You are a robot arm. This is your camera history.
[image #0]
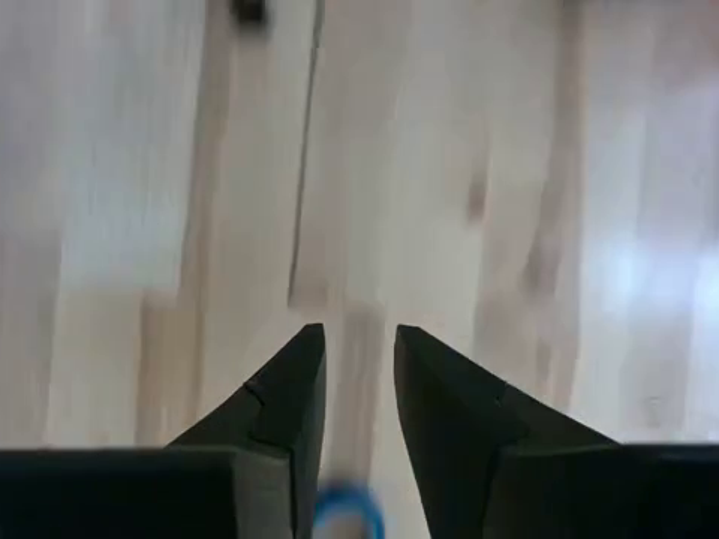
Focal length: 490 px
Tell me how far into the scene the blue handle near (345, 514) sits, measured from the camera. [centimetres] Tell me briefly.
About 20.8 centimetres from the camera.

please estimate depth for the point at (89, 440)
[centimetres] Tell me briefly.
The depth is 17.4 centimetres.

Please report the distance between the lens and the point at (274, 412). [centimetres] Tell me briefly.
It's 6.5 centimetres away.

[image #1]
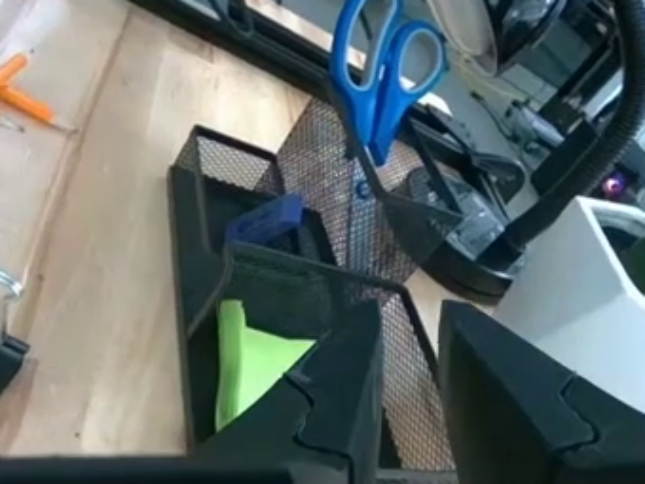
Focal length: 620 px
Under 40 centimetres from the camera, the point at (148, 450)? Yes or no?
yes

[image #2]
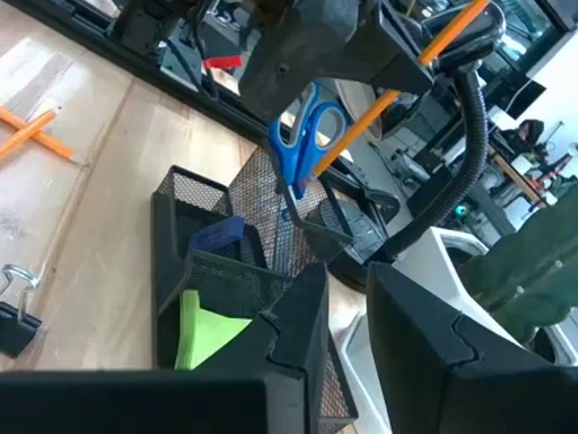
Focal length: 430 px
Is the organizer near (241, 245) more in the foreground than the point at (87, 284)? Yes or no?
no

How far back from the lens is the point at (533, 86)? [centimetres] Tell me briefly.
Around 341.9 centimetres.

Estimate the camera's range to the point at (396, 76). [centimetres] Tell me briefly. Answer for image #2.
23.9 centimetres, roughly.

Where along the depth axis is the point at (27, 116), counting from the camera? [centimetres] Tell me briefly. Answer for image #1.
Maybe 33.3 centimetres.

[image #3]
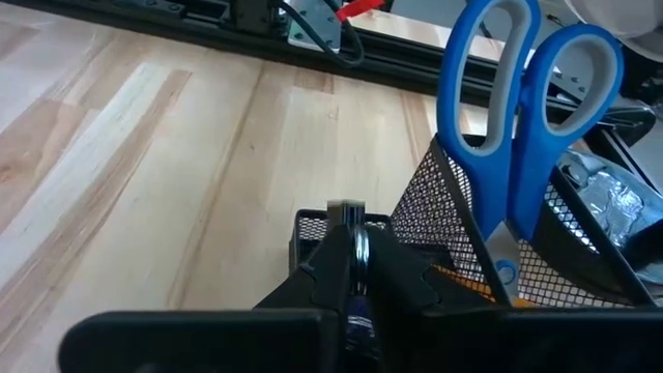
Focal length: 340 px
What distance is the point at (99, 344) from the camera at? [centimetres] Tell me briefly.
3.3 centimetres from the camera.

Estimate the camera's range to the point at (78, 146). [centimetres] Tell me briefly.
Its depth is about 21.9 centimetres.

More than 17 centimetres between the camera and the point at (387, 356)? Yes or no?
no

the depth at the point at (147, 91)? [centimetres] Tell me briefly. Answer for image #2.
48.7 centimetres or so.

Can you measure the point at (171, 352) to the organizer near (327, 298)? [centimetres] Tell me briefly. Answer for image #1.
Approximately 7.8 centimetres.

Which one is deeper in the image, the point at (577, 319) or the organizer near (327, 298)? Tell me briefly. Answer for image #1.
That would be the organizer near (327, 298).

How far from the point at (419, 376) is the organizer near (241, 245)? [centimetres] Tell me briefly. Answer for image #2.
My estimate is 25.7 centimetres.

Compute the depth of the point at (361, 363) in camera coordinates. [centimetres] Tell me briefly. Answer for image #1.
It's roughly 7.8 centimetres from the lens.

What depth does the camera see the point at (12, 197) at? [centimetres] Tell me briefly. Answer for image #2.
It's 27.9 centimetres away.

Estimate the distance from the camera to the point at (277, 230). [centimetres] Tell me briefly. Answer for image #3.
21.0 centimetres from the camera.

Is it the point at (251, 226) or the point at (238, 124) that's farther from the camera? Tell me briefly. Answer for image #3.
My answer is the point at (238, 124).

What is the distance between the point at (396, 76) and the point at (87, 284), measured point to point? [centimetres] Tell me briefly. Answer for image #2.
It's about 22.3 centimetres.

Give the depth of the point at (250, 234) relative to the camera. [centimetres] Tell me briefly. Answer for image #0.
Estimated at 19.1 centimetres.

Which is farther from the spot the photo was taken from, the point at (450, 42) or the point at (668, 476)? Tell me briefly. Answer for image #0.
The point at (450, 42), by depth.

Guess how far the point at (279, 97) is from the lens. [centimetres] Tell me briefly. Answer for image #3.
I'd say 29.5 centimetres.

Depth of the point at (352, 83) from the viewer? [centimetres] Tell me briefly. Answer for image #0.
Around 20.3 centimetres.

